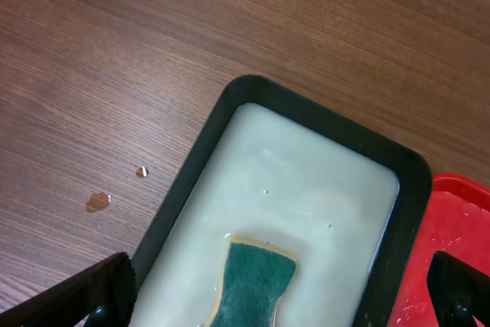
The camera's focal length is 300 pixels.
How far in the gripper's pointing direction does the green sponge located at (259, 267) lie beyond the fingertips? I need it in centimetres.
Answer:
11.2 centimetres
So is the green sponge located at (259, 267) left of the fingers, or right of them?
Answer:
left
